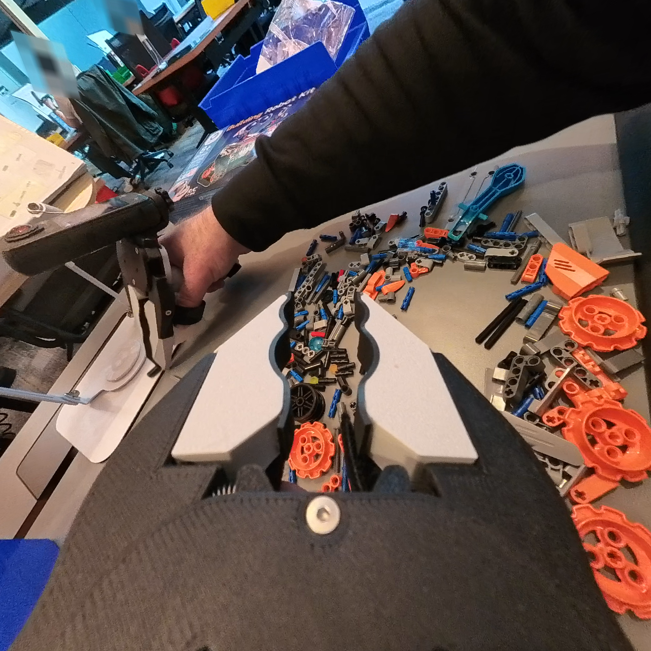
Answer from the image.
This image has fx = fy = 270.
the orange panel at x=574, y=274 camera depth:
0.188 m
distance camera to the white plate at x=102, y=426:
0.334 m
the black sleeve at x=387, y=141 distance to camera:
0.203 m
viewer distance to the small orange gear at x=310, y=449:
0.211 m
the black wheel at x=306, y=401 depth (from camera):
0.222 m
